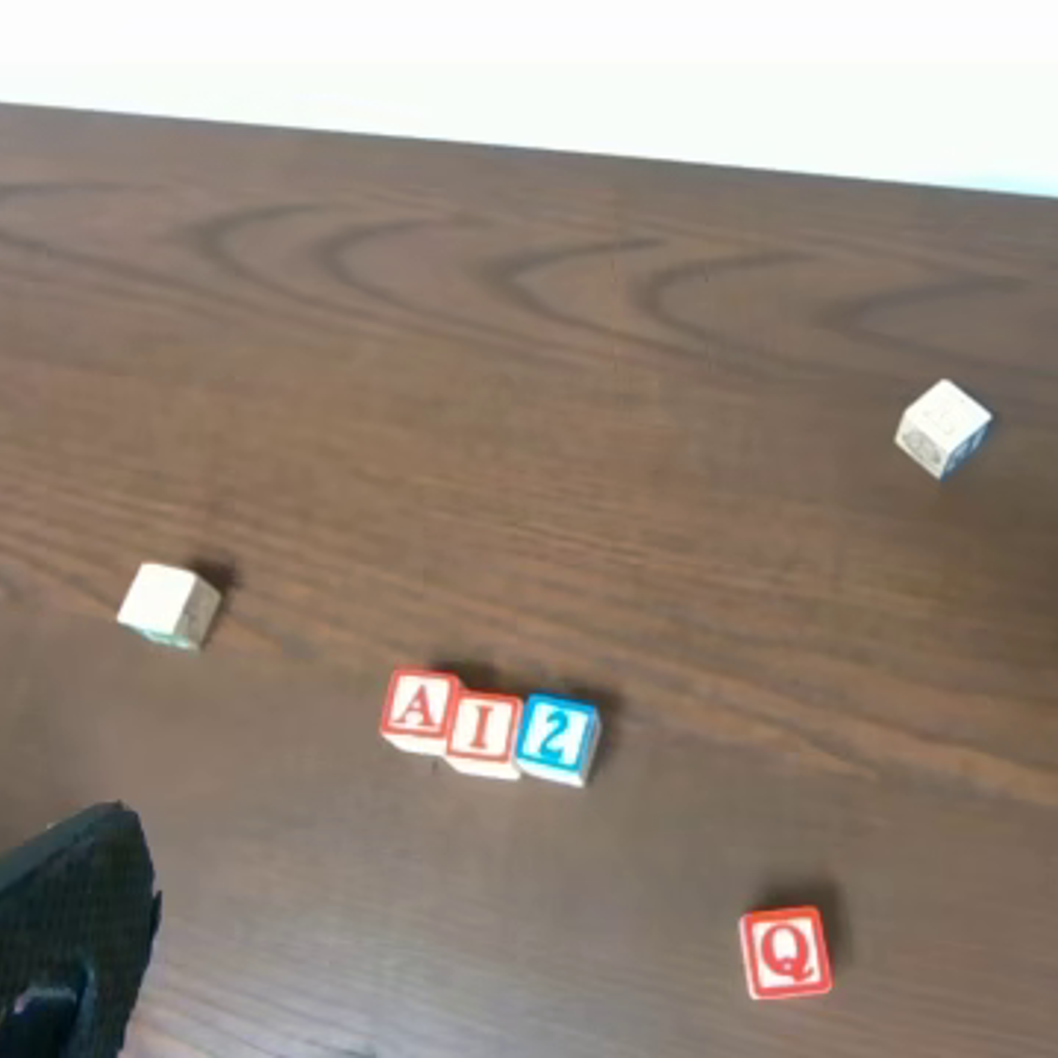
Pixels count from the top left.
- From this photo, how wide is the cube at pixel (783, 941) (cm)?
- approx. 3.1 cm
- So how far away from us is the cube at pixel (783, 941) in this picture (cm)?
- approx. 36.4 cm
